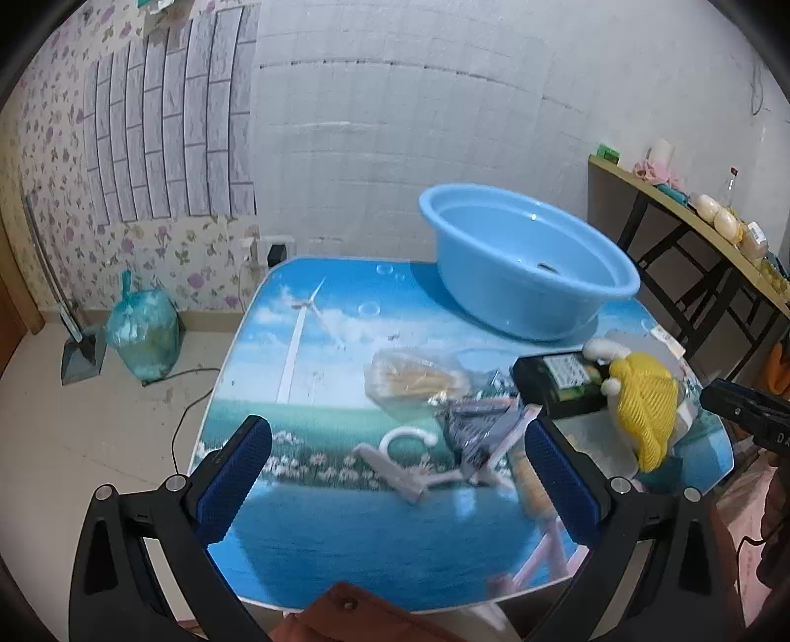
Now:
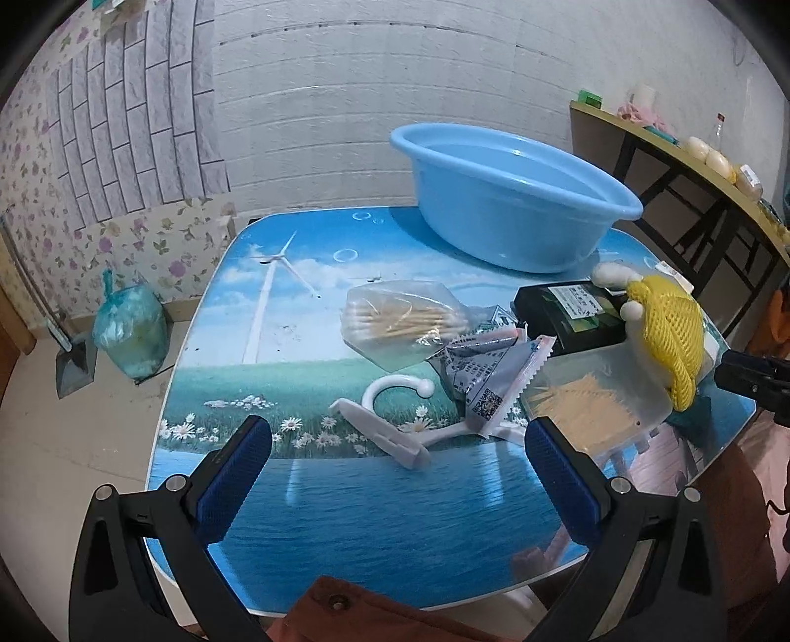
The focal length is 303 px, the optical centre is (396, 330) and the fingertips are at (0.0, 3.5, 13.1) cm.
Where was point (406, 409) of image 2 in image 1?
[413, 456]
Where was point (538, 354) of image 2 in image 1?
[524, 422]
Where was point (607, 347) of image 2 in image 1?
[587, 415]
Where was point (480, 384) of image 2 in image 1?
[474, 442]
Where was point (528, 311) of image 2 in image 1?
[522, 380]
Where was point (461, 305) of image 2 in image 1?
[466, 372]
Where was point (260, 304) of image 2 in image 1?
[292, 348]
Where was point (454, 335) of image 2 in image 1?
[458, 397]
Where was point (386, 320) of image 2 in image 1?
[404, 381]
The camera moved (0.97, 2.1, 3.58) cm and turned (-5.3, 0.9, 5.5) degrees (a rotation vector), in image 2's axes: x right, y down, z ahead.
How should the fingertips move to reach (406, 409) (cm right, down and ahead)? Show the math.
In image 1: (413, 456)
Lens distortion: too large to triangulate
Depth ≈ 15.9 cm
Right of the camera ≈ 0.5 cm
Down from the camera ≈ 4.3 cm
From the fingertips = (right, down, depth) - fingertips = (0.5, 4.3, 15.9) - (0.0, 3.5, 13.1) = (0.5, 0.8, 2.8) cm
Would the fingertips close on that exact spot? no
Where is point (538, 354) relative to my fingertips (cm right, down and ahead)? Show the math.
In image 1: (524, 422)
Lens distortion: too large to triangulate
Depth ≈ 14.3 cm
Right of the camera ≈ 7.3 cm
Down from the camera ≈ 1.3 cm
From the fingertips = (right, down, depth) - fingertips = (7.3, 1.3, 14.3) - (0.0, 3.5, 13.1) = (7.3, -2.2, 1.2) cm
Would the fingertips close on that exact spot? no
